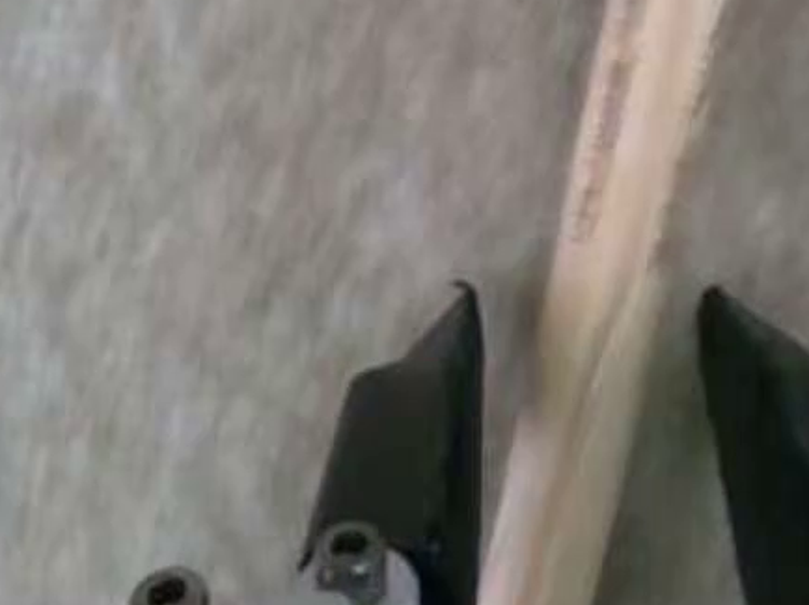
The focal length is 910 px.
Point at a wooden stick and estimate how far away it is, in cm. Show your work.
Position in the image: (625, 170)
Endpoints: (539, 313), (651, 340)
Span in the image = sqrt((651 - 539)**2 + (340 - 313)**2) = 115 px
True span ~ 1.6 cm
Distance = focal length * true span / span in the image = 910 * 1.6 / 115 = 12.7 cm
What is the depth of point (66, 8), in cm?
14.4
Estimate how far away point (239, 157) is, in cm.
13.9
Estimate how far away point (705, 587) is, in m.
0.127
